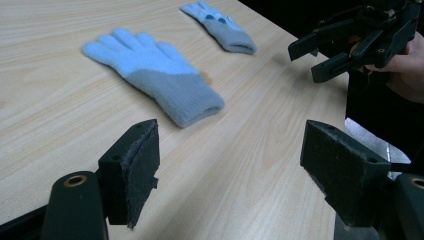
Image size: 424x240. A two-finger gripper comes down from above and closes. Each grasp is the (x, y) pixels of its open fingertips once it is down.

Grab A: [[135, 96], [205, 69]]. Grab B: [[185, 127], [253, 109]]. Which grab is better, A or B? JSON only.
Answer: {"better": "A", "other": "finger_hits_object"}

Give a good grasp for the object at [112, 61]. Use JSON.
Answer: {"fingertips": [[119, 86], [189, 60]]}

